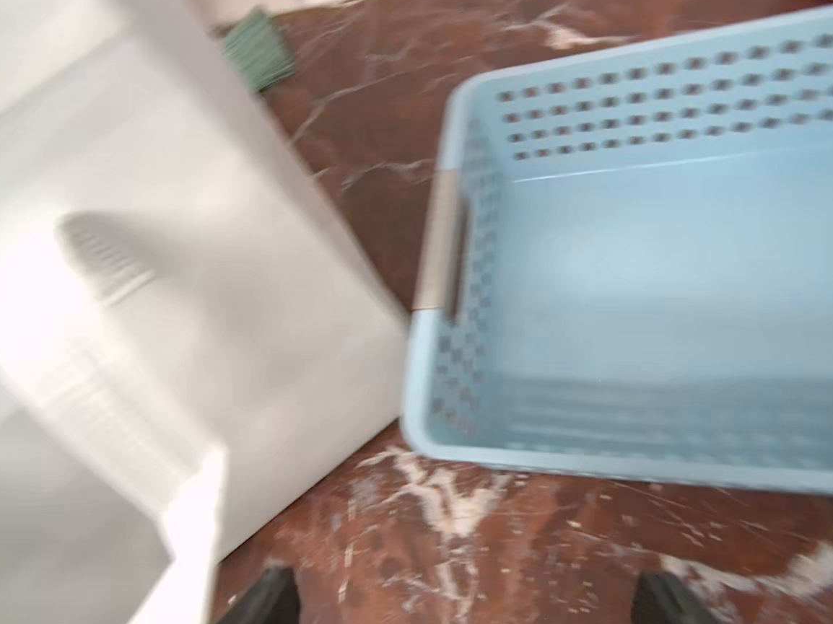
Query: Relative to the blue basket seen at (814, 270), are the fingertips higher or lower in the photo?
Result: Lower.
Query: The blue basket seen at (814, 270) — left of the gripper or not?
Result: Nope.
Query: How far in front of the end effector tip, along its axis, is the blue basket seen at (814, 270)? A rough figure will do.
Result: About 19 centimetres.
